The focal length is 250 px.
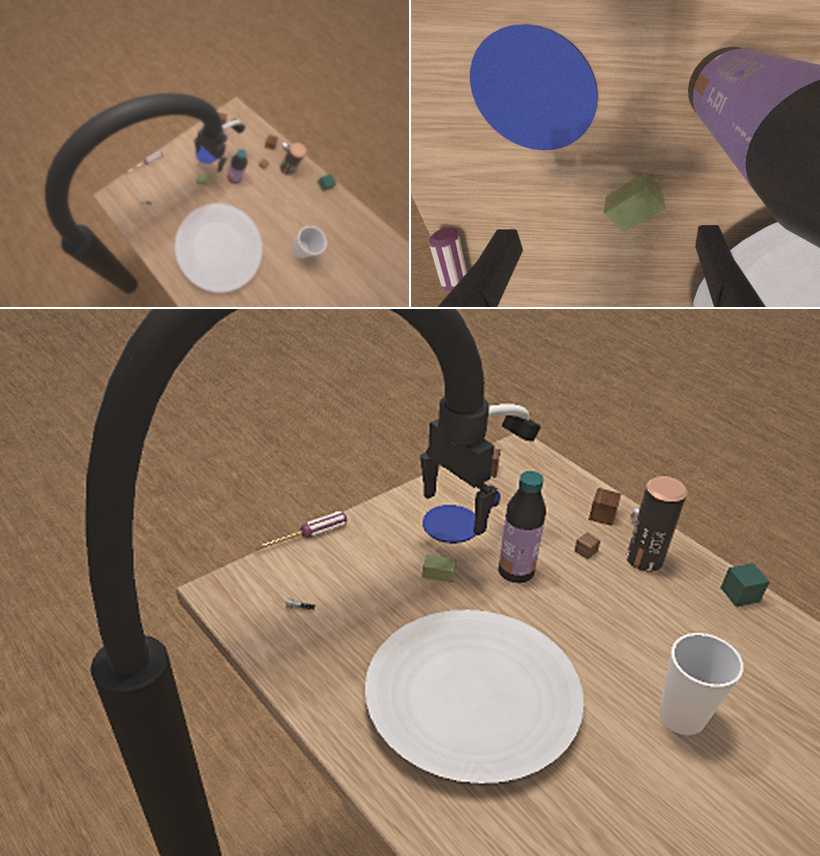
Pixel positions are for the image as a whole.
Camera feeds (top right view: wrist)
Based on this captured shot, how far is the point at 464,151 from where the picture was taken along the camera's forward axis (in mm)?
201

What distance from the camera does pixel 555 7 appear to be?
0.151 meters

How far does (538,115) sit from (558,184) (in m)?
0.063

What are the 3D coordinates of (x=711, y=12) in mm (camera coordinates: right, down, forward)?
(58, -85, 147)

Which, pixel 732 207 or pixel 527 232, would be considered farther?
pixel 527 232

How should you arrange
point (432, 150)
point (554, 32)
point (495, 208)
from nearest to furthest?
1. point (554, 32)
2. point (432, 150)
3. point (495, 208)

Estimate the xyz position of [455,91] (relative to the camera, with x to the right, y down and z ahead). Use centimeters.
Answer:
(-11.1, -4.3, 17.9)

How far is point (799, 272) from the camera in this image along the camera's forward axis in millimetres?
245

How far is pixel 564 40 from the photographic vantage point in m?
0.155

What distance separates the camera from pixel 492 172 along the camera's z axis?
209 millimetres

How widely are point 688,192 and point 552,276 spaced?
17.3 centimetres

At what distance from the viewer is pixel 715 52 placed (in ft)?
0.502

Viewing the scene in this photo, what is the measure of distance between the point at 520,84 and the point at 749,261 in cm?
25.5

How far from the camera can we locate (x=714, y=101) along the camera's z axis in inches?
4.63

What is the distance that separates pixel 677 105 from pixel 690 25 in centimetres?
5.1

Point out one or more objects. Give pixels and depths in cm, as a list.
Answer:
- coaster (534,87): 17.0 cm
- bottle (812,149): 5.9 cm
- block (634,203): 18.9 cm
- screwdriver (448,257): 22.9 cm
- plate (801,274): 24.7 cm

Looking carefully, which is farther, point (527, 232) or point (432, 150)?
point (527, 232)

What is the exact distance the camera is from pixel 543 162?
0.202 m
